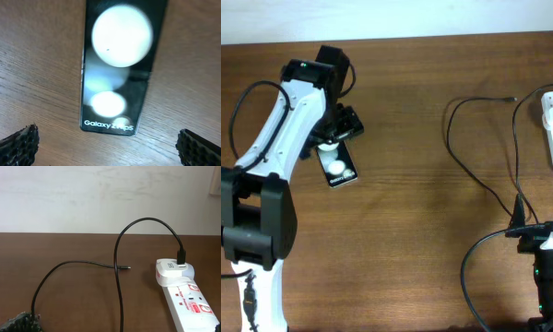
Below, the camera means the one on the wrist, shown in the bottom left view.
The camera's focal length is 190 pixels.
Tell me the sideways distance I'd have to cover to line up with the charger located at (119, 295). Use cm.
left: 1.9
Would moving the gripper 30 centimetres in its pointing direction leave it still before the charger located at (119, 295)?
no
